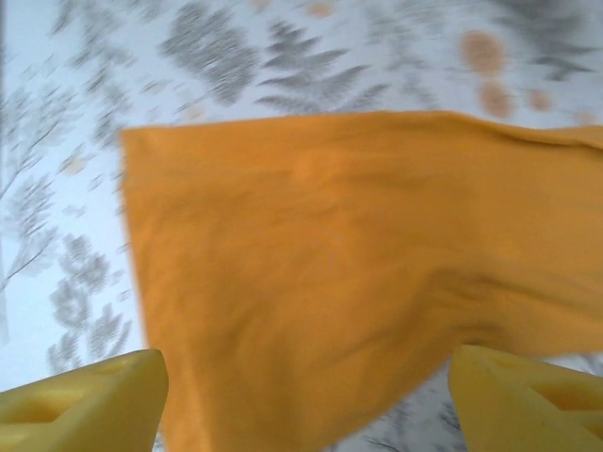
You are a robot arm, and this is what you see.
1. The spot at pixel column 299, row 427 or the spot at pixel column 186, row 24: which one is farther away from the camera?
The spot at pixel column 186, row 24.
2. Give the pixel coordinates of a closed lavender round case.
I can't find the closed lavender round case in this picture.
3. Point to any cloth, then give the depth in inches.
column 359, row 263, 8.3 inches
